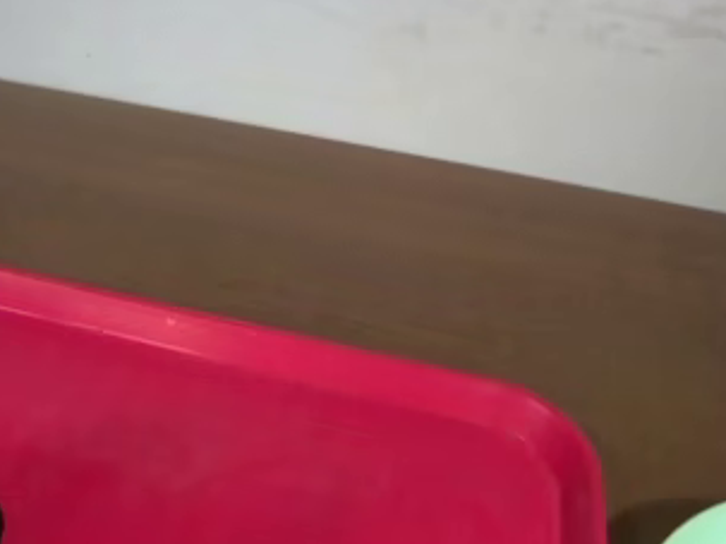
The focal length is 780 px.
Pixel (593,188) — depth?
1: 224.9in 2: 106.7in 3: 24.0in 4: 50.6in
3
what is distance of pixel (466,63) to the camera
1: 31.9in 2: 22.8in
2
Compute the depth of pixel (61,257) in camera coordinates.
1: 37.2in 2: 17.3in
2
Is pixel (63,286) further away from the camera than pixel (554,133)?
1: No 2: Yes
1
